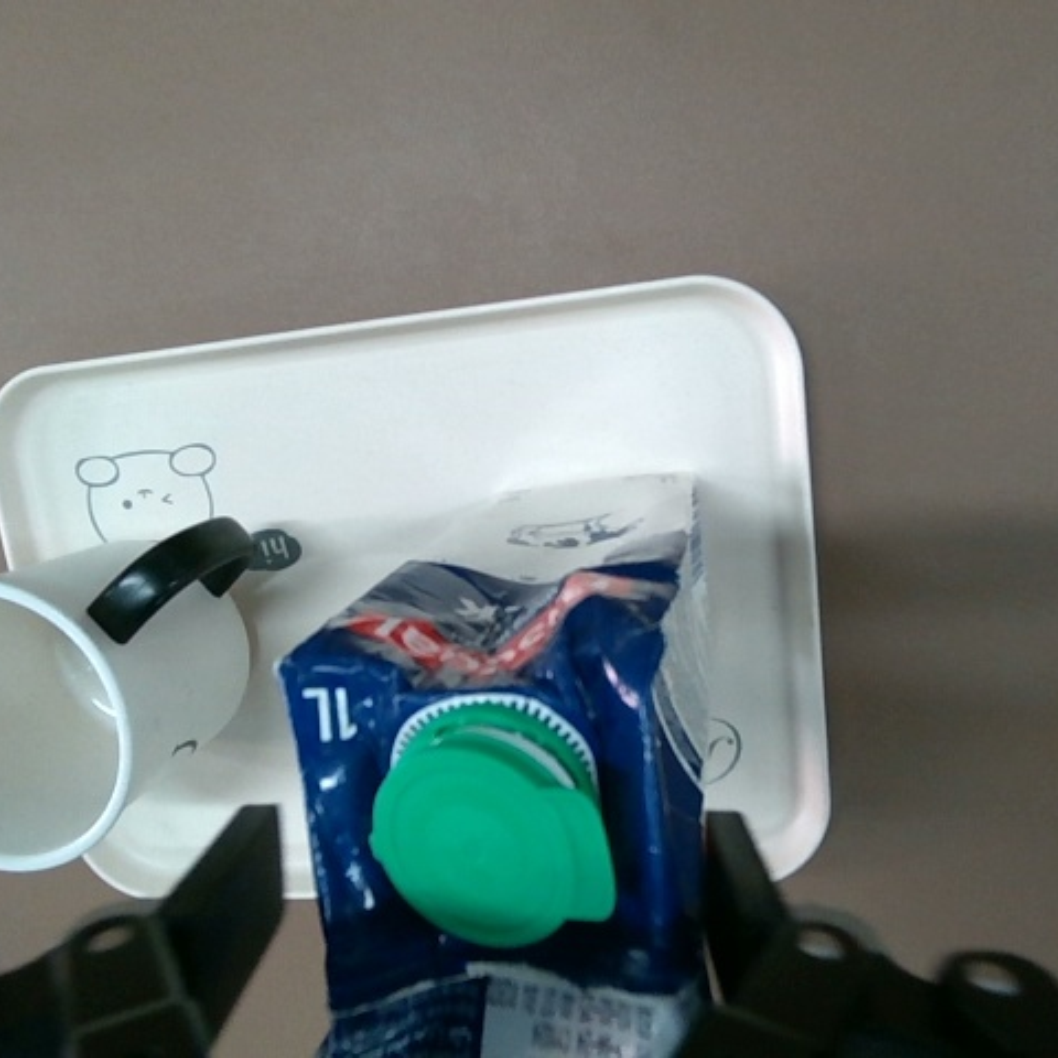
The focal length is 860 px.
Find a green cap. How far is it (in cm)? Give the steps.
Location: (488, 821)
Edge pixels: (462, 698), (508, 947)
Span in pixels = √((508 − 462)² + (947 − 698)²) = 253 px
Actual span ≈ 3.4 cm
Depth = focal length × actual span / span in pixels = 860 × 3.4 / 253 = 11.6 cm
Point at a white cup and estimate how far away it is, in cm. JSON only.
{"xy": [27, 699], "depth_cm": 30.9}
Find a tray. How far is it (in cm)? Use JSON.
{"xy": [344, 435], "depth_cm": 31.6}
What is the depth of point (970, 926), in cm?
31.6
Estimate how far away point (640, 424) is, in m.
0.298
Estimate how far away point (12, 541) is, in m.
0.338
